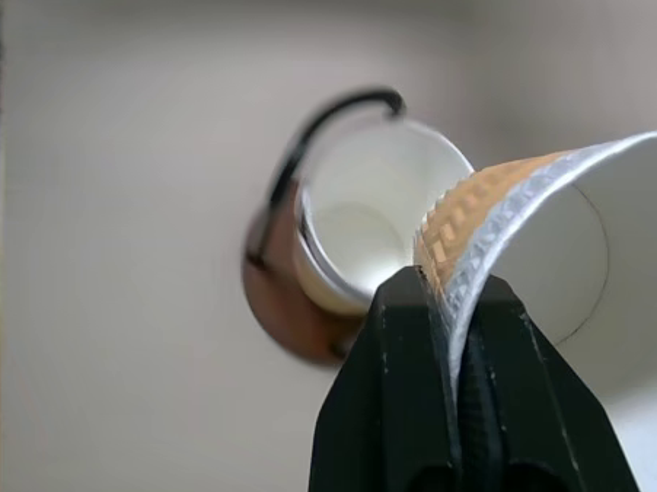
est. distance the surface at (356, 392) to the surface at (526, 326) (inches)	0.9
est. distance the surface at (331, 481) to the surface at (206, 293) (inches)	10.3
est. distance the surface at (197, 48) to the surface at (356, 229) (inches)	6.1
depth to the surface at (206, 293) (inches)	12.4
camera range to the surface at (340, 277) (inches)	9.8
